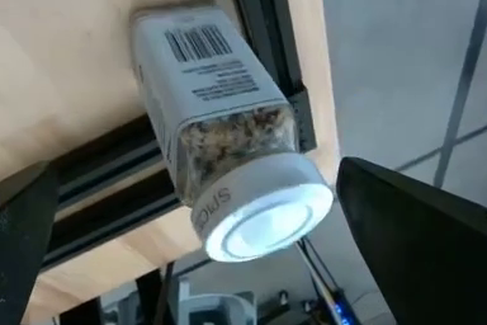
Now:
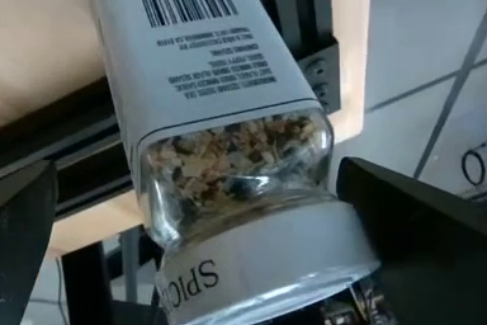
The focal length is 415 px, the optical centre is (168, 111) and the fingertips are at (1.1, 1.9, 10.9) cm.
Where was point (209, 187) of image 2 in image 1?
[221, 152]
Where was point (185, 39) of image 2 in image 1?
[201, 69]
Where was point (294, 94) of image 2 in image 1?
[270, 96]
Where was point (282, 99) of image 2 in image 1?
[263, 99]
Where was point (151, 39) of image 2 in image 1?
[179, 70]
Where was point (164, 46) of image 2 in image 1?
[187, 73]
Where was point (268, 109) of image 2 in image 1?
[255, 105]
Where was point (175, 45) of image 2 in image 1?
[194, 72]
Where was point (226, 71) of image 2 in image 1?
[227, 85]
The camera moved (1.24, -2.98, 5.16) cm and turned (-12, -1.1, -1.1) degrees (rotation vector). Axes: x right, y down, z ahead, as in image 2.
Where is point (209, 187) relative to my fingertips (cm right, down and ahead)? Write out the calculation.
Same point in image 1: (221, 152)
Lens distortion: small
With the camera's turn undone = (221, 152) rotated by (12, 1.1, 1.1) degrees = (229, 66)
Shift in y = 66 - 187 = -121 px
Pixels from centre = 66 - 111 = -45 px
Depth = (focal length * move down - pixels from centre * move ahead) / shift = (415 * (-2.98) - (-45) * 5.16) / (-121) = (-1236.7 - (-232.2)) / (-121) = -1004.5 / (-121) = 8.3 cm
Right of the camera = (x - centre x) * depth / focal length = (209 - 168) * 8.3 / 415 = 0.8 cm
Down from the camera = (y - centre y) * depth / focal length = (187 - 111) * 8.3 / 415 = 1.5 cm
From the fingertips = (right, down, depth) - fingertips = (0.8, 1.5, 8.3) - (1.1, 1.9, 10.9) = (-0.3, -0.4, -2.6) cm
Would closing now pinch that exact spot? maybe
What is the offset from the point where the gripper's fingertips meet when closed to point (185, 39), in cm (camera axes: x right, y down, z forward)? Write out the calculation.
Same point in image 1: (201, 69)
Lens distortion: small
With the camera's turn undone = (201, 69) rotated by (12, 1.1, 1.1) degrees = (212, -21)
Shift in y = -21 - 39 = -60 px
Pixels from centre = -21 - 111 = -132 px
Depth = (focal length * move down - pixels from centre * move ahead) / shift = (415 * (-2.98) - (-132) * 5.16) / (-60) = (-1236.7 - (-681.12)) / (-60) = -555.58 / (-60) = 9.3 cm
Right of the camera = (x - centre x) * depth / focal length = (185 - 168) * 9.3 / 415 = 0.4 cm
Down from the camera = (y - centre y) * depth / focal length = (39 - 111) * 9.3 / 415 = -1.6 cm
From the fingertips = (right, down, depth) - fingertips = (0.4, -1.6, 9.3) - (1.1, 1.9, 10.9) = (-0.7, -3.5, -1.6) cm
Would closing now pinch that exact spot? no
